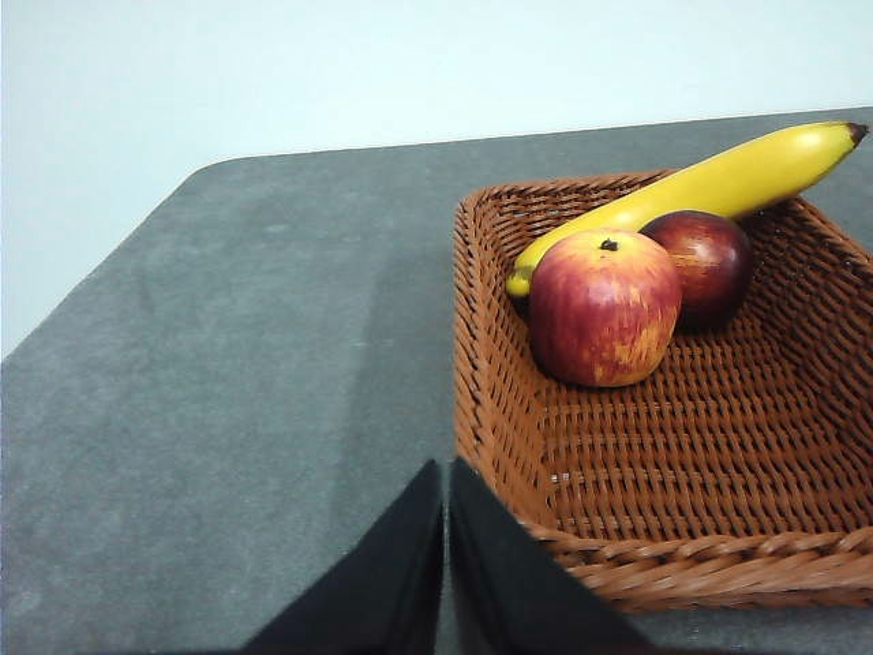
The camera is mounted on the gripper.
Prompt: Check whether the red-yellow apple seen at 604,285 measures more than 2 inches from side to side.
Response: yes

